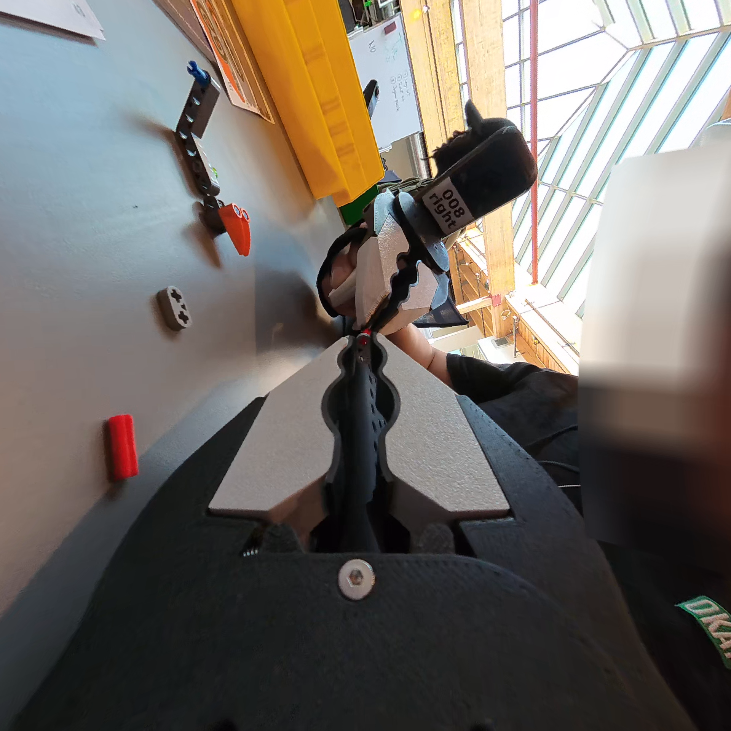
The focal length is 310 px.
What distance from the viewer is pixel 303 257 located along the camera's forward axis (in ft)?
0.986

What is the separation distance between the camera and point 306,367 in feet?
0.359

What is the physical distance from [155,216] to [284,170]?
0.850 feet

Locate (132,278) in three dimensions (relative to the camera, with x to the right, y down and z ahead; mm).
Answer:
(-76, -28, 100)

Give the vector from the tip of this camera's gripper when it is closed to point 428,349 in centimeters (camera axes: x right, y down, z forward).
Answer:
(9.8, -1.1, 32.7)

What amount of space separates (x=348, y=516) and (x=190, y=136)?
0.721ft

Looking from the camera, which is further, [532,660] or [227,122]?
[227,122]

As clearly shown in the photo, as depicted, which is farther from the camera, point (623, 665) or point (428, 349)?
point (428, 349)

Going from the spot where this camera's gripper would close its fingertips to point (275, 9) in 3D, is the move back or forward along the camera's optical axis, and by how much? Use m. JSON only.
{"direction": "forward", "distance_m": 0.167}

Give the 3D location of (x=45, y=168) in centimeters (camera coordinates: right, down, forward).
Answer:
(-8.6, -5.3, 8.3)

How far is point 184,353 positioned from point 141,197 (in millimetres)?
61

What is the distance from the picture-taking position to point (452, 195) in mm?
246

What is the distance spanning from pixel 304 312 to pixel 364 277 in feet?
0.305

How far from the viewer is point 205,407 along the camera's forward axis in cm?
11.4

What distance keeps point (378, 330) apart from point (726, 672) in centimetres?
30.8

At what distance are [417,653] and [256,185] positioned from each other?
277mm

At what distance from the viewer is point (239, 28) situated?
1.048ft

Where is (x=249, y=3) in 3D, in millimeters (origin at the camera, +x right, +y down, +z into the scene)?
(-121, -376, 318)

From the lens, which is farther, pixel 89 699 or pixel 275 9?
pixel 275 9

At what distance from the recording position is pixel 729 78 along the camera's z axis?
3614mm

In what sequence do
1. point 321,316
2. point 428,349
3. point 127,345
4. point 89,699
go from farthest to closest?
point 428,349, point 321,316, point 127,345, point 89,699

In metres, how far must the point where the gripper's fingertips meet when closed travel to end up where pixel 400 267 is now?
0.113

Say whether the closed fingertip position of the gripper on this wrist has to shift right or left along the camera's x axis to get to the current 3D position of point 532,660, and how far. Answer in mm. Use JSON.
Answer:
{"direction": "right", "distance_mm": 23}

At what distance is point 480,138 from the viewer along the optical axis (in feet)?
0.767

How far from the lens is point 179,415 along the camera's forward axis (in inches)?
4.00

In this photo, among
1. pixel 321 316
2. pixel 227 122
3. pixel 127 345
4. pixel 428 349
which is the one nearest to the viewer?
pixel 127 345

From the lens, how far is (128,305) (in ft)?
0.313
